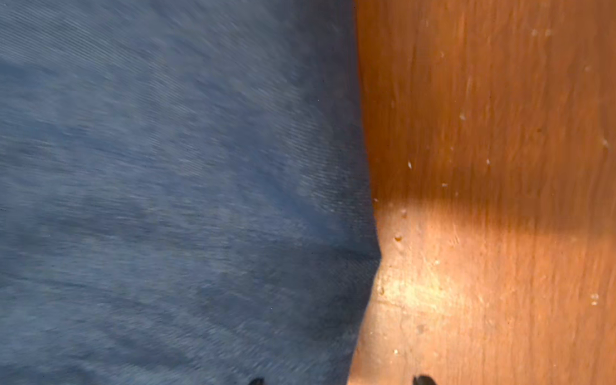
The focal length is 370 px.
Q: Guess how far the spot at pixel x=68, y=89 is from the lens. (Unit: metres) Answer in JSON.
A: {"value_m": 0.132}
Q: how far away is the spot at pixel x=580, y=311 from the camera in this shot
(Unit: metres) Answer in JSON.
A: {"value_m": 0.124}
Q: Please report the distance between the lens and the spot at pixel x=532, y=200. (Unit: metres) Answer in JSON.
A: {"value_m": 0.121}
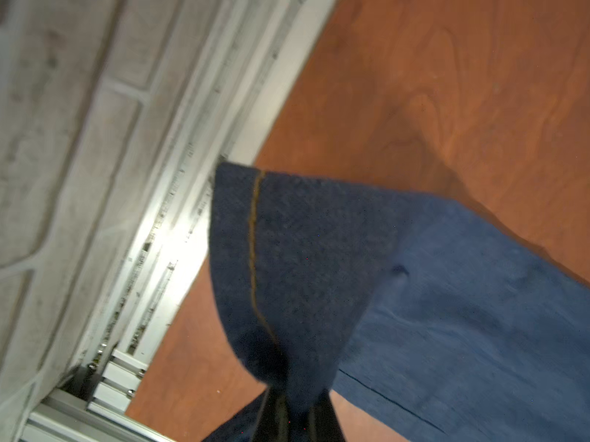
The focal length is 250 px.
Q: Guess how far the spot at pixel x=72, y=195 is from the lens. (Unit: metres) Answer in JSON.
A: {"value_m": 0.156}
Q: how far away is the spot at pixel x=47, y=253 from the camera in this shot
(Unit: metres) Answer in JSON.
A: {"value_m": 0.160}
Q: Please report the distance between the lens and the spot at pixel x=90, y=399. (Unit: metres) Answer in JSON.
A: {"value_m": 0.279}
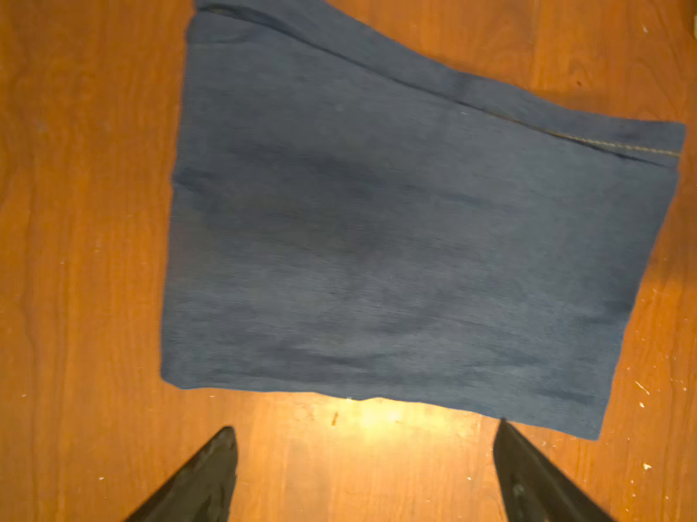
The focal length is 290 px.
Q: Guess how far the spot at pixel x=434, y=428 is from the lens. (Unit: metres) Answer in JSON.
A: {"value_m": 0.239}
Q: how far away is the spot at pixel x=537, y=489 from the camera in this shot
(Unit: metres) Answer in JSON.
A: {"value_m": 0.065}
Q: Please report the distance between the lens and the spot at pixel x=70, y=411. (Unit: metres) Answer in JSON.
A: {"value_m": 0.226}
